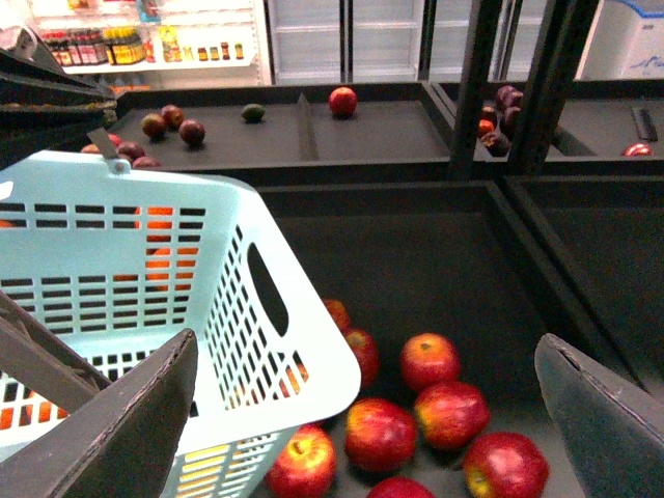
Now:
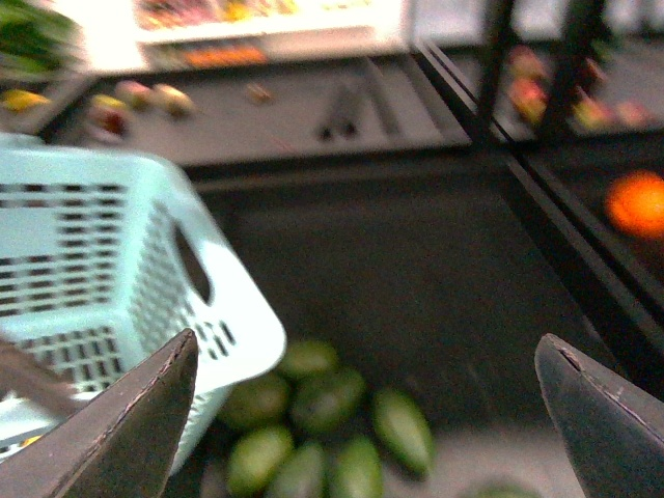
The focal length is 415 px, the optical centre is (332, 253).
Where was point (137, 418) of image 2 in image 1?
on the gripper
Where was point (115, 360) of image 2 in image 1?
hidden
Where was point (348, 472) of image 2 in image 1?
out of view
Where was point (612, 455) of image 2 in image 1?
on the gripper
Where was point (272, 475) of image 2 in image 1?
out of view
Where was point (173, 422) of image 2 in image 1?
on the gripper
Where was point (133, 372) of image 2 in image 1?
on the gripper
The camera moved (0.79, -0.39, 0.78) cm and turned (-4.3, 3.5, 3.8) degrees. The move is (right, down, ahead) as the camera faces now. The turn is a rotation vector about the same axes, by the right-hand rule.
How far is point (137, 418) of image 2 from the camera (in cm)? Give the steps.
Same point in image 1: it moves with the camera, so can't triangulate
Estimated depth: about 7.3 cm
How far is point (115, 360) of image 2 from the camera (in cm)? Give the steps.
Same point in image 1: hidden, so can't triangulate
Estimated depth: about 45.0 cm
